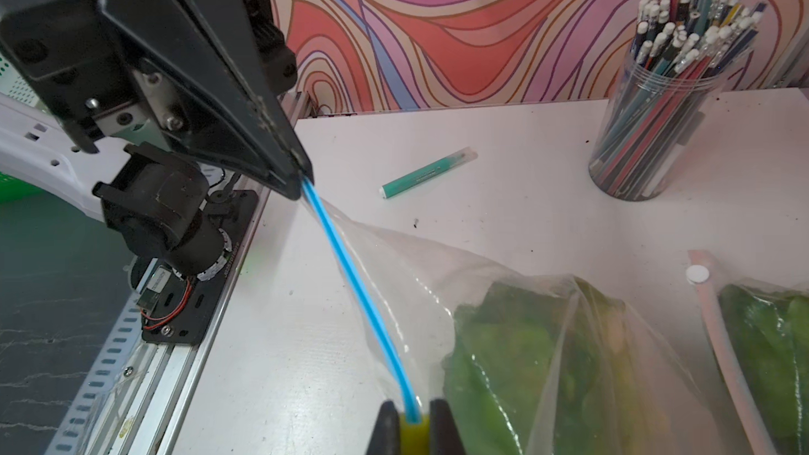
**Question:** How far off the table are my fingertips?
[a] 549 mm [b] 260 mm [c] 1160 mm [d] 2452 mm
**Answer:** [b]

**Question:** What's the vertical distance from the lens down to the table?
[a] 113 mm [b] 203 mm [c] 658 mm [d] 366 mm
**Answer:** [d]

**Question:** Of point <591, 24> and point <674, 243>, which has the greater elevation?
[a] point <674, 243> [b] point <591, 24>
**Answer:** [b]

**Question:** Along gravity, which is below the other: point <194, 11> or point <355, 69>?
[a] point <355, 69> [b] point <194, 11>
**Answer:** [a]

